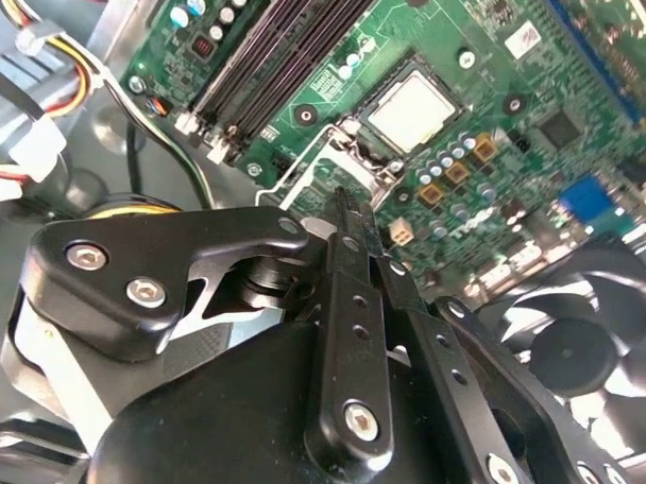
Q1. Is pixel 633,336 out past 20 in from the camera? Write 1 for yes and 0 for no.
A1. 0

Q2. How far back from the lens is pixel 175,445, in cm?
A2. 5.6 cm

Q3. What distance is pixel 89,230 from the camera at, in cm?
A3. 7.9 cm

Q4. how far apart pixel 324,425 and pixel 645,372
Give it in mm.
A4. 170 mm

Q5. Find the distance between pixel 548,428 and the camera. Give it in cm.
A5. 8.9 cm

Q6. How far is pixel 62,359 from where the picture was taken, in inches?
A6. 2.8 in

